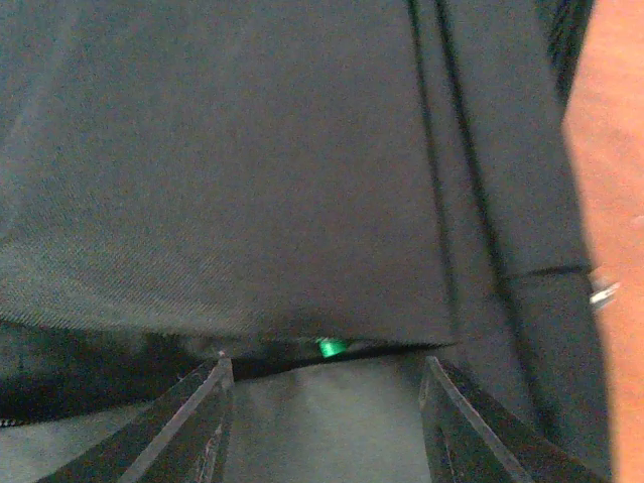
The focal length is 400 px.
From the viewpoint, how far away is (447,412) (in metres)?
0.07

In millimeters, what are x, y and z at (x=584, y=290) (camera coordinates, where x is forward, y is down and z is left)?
(164, 21, -110)

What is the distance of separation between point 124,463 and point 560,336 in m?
0.16

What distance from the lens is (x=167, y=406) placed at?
0.07 meters

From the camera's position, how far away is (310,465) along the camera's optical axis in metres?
0.17

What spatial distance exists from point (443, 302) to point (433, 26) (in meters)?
0.14

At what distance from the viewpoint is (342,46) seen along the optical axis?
182 millimetres

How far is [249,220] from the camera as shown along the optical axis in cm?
13.5

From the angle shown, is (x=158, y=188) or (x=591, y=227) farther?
(x=591, y=227)

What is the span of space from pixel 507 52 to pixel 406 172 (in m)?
0.09

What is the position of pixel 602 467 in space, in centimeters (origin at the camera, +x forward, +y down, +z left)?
(14.6, 8.4, -10.5)

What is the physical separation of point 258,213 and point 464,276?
0.317ft

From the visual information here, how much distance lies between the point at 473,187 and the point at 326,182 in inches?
3.06

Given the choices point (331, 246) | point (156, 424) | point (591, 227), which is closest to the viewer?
point (156, 424)

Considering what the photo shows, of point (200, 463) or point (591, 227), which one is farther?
point (591, 227)

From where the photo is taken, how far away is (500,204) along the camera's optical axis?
7.06 inches

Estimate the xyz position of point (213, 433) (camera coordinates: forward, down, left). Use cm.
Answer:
(8.1, 3.9, 2.2)

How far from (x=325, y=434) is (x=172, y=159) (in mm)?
133

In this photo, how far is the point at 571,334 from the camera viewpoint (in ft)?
0.52

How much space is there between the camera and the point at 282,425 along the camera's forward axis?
6.97 inches

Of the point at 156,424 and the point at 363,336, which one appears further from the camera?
the point at 363,336

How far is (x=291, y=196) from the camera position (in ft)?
0.48

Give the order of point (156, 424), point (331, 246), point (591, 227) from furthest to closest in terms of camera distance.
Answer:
point (591, 227) → point (331, 246) → point (156, 424)
